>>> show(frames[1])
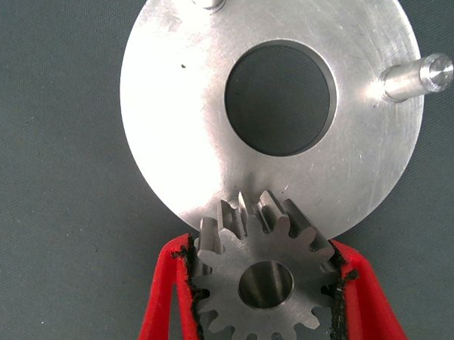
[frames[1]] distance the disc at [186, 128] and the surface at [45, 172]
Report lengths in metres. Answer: 0.063
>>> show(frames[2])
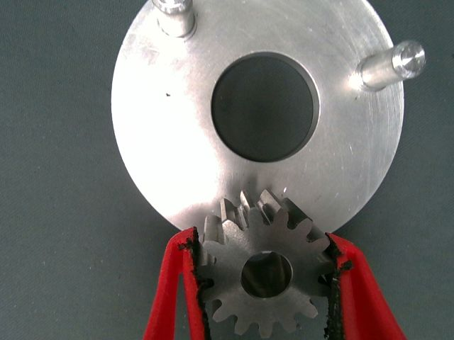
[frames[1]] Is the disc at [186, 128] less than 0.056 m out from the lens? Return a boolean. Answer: False
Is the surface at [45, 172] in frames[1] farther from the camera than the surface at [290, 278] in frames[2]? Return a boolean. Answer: True
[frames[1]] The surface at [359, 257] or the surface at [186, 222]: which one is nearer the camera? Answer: surface at [359, 257]
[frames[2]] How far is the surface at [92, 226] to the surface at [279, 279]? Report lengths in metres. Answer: 0.090
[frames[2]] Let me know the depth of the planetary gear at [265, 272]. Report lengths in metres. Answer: 0.087
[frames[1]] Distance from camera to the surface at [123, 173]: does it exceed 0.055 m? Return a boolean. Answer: True
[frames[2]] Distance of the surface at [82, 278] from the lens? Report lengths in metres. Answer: 0.129
